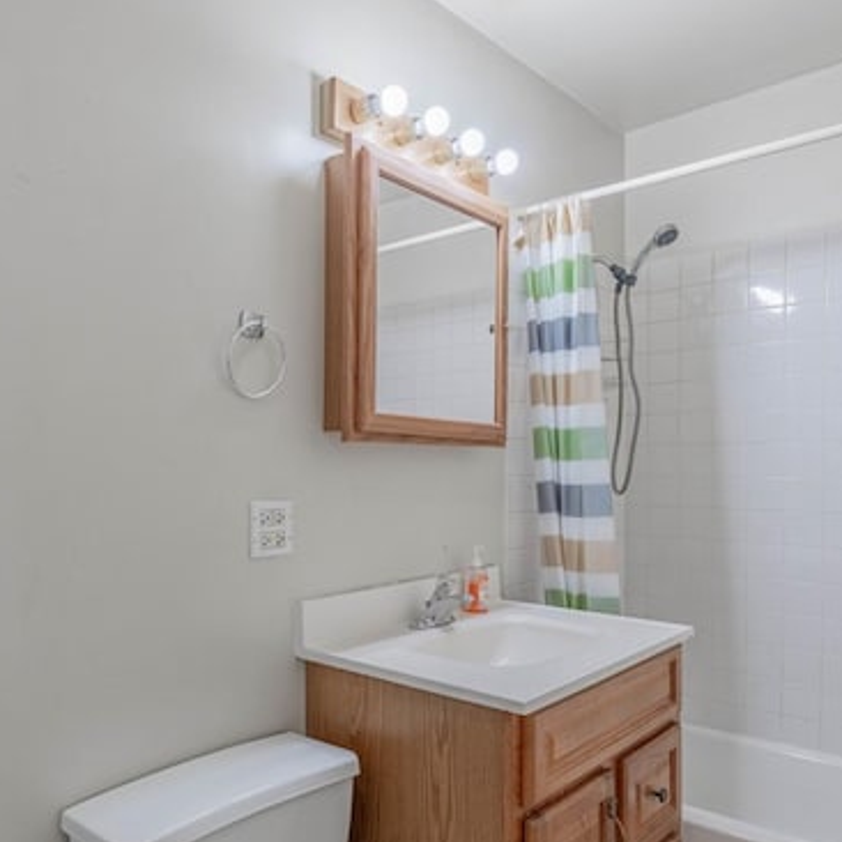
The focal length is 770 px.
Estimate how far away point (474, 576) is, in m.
2.002
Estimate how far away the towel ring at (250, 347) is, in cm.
150.4
